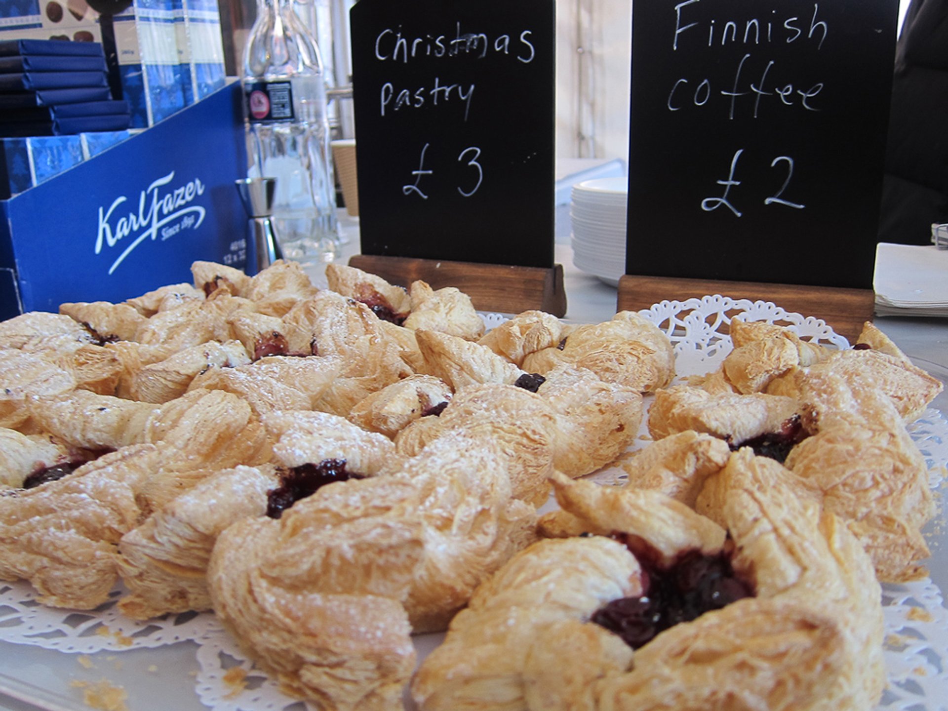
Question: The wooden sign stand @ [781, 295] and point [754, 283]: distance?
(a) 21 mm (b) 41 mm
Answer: a

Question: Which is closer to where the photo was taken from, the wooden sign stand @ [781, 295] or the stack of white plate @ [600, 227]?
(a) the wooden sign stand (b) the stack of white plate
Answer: a

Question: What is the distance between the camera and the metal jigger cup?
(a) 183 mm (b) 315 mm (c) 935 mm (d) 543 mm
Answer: c

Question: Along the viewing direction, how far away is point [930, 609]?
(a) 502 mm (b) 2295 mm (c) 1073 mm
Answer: a

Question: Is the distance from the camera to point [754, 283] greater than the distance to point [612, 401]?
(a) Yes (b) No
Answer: a

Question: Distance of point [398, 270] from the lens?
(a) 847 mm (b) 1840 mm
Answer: a

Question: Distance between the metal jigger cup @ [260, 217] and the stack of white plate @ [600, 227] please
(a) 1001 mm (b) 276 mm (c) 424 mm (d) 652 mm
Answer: b

